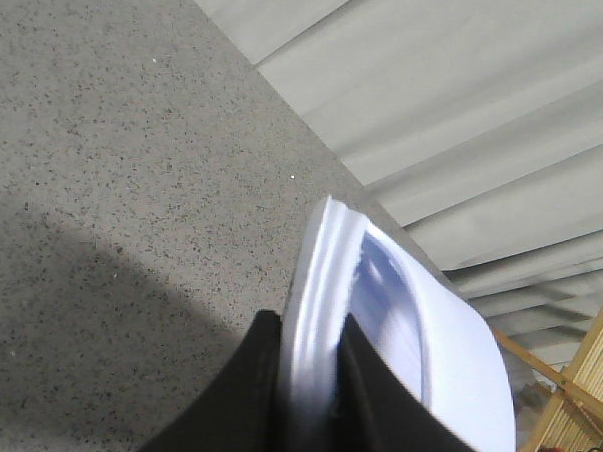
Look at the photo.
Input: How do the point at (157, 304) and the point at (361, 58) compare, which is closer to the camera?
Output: The point at (157, 304) is closer.
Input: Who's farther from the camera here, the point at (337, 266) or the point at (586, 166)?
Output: The point at (586, 166) is further away.
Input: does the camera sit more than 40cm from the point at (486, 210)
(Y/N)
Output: Y.
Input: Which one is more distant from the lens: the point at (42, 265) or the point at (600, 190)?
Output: The point at (600, 190), I'd say.
